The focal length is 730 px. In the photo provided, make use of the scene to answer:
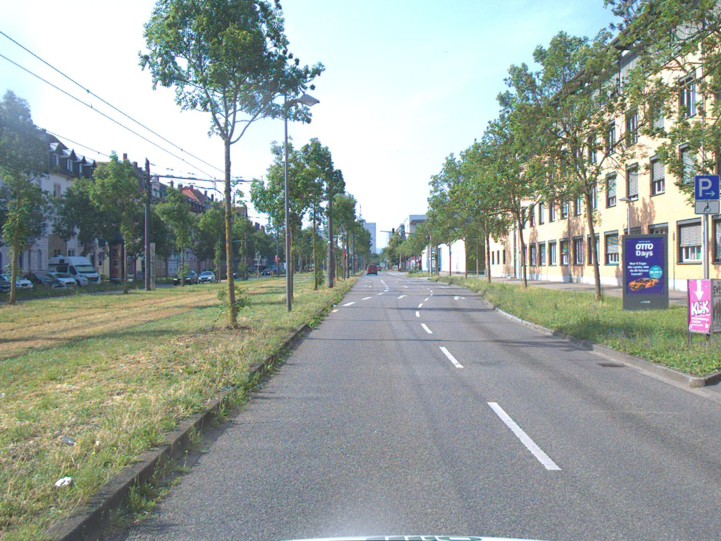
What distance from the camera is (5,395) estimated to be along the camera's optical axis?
8.83m

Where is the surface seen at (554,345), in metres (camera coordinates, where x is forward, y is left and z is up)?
(15.12, -4.05, -1.50)

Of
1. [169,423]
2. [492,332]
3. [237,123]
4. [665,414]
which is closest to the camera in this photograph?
[169,423]

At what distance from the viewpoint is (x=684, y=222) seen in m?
35.1

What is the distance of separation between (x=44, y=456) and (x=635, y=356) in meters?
9.73

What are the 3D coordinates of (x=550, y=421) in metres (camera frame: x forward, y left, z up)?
(7.49, -1.97, -1.49)

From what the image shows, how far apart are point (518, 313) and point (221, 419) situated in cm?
1687

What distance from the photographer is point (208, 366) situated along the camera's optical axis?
1066 cm

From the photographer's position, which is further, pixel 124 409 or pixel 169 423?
pixel 124 409

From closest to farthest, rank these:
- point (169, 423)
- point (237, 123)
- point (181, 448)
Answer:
point (181, 448)
point (169, 423)
point (237, 123)

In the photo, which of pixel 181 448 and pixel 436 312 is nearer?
pixel 181 448

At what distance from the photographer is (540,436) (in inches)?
269

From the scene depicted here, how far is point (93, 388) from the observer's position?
895cm

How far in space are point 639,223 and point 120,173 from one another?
29.6 metres

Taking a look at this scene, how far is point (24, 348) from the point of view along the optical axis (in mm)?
14763

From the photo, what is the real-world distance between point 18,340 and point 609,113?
2058cm

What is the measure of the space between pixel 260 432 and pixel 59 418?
2.02m

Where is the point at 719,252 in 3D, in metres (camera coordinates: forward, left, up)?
(32.00, -16.04, 0.76)

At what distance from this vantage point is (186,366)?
10637 millimetres

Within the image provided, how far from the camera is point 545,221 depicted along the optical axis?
6284 centimetres

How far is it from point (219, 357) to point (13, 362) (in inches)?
150

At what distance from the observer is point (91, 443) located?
575 centimetres

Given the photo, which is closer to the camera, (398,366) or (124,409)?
(124,409)
